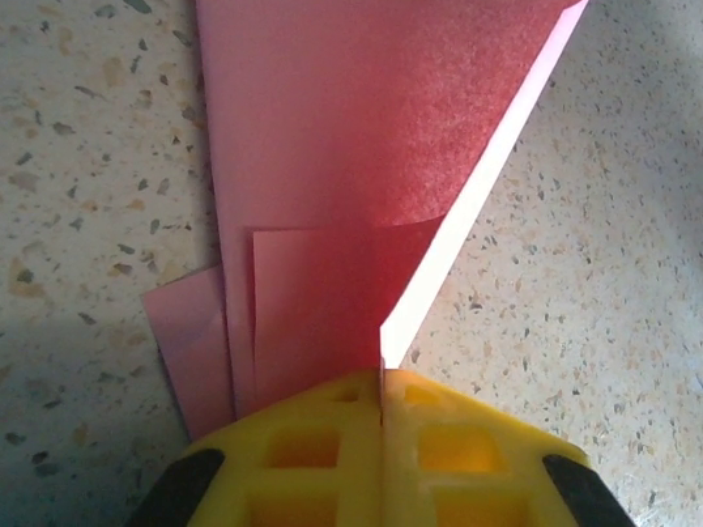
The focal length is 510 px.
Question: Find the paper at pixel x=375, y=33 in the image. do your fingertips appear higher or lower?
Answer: Lower.

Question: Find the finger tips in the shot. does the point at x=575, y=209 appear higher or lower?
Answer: Higher.

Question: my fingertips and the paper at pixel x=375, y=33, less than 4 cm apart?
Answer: No.

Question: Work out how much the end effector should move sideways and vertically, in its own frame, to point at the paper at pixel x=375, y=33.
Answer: Left: 0.2 cm, up: 5.6 cm.

